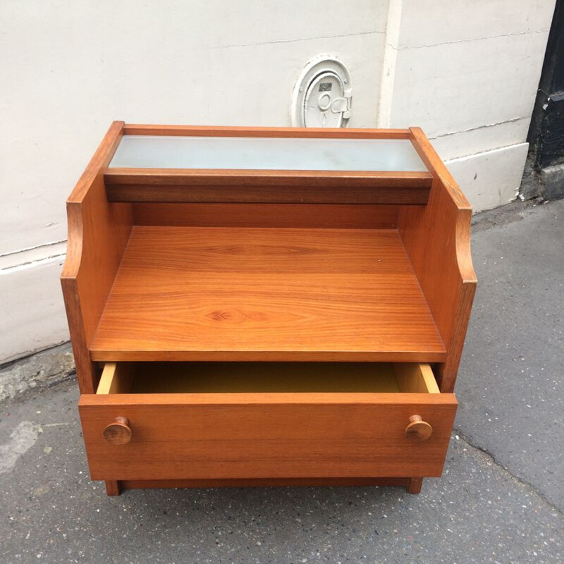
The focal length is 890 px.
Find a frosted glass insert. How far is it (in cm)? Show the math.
Location: (266, 154)
Edges: (116, 152), (421, 161)
Apparent size = sqrt((421 - 116)^2 + (161 - 152)^2) = 305 px
Real size ≈ 45.2 cm
Depth = focal length * real size / apparent size = 890 * 45.2 / 305 = 131.9 cm
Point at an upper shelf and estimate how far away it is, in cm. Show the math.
Location: (267, 166)
Edges: (109, 166), (431, 174)
Apparent size = sqrt((431 - 109)^2 + (174 - 166)^2) = 322 px
Real size ≈ 46.0 cm
Depth = focal length * real size / apparent size = 890 * 46.0 / 322 = 127.1 cm
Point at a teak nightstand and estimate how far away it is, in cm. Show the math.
Location: (268, 305)
Edges: (68, 308), (471, 305)
Apparent size = sqrt((471 - 68)^2 + (308 - 305)^2) = 403 px
Real size ≈ 56.2 cm
Depth = focal length * real size / apparent size = 890 * 56.2 / 403 = 124.1 cm
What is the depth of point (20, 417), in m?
1.505
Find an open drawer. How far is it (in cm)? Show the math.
Location: (265, 421)
Edges: (82, 421), (451, 419)
Apparent size = sqrt((451 - 82)^2 + (421 - 419)^2) = 369 px
Real size ≈ 47.3 cm
Depth = focal length * real size / apparent size = 890 * 47.3 / 369 = 114.1 cm
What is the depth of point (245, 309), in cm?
123.6
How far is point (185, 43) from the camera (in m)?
1.555
